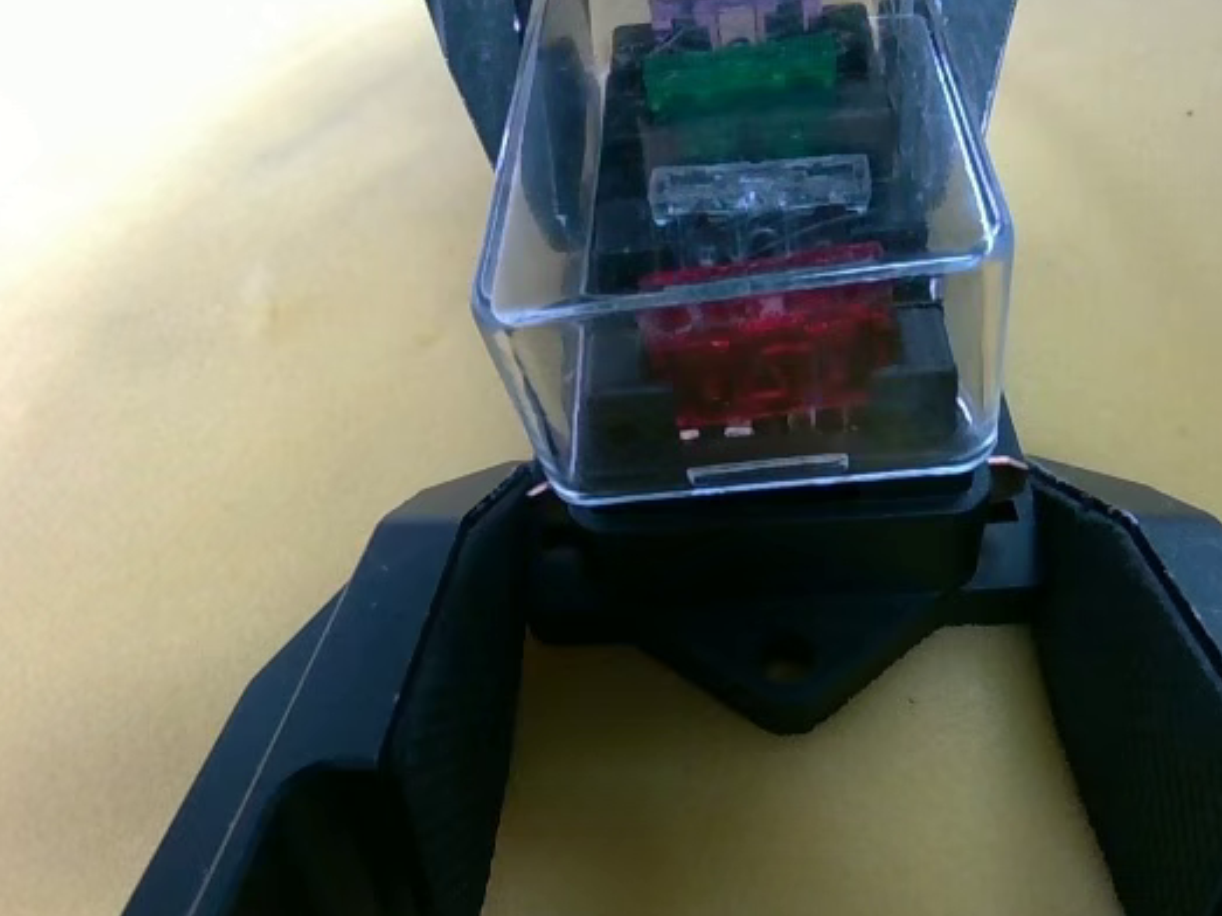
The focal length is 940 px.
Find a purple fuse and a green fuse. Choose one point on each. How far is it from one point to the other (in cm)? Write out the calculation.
Purple fuse: pixel (732, 8), depth ~ 10.4 cm
Green fuse: pixel (690, 82), depth ~ 10.1 cm
Offset across the image ~ 1.1 cm
Depth offset = 10.4 - 10.1 = 0.3 cm
Straight-line distance = sqrt(offset across the image**2 + depth offset**2) = sqrt(1.1**2 + 0.3**2) = 1.1 cm
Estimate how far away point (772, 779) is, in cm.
8.9
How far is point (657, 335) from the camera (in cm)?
7.2
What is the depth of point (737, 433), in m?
0.076
